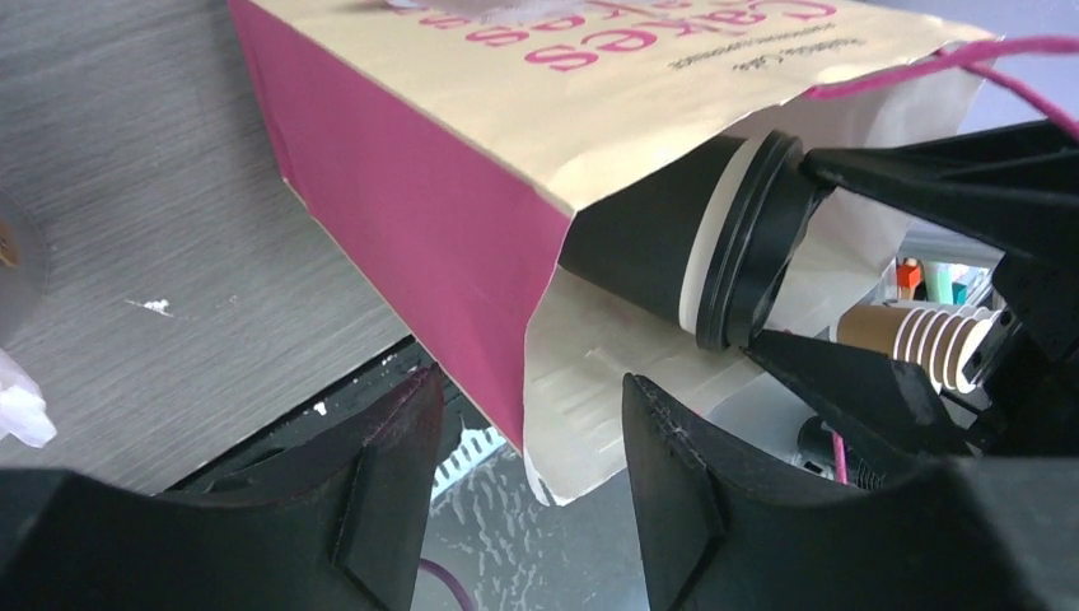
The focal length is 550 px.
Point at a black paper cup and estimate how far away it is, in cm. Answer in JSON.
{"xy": [683, 242], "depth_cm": 19.4}
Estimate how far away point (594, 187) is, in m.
0.105
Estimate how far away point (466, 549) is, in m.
0.476
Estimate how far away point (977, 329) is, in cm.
62.3
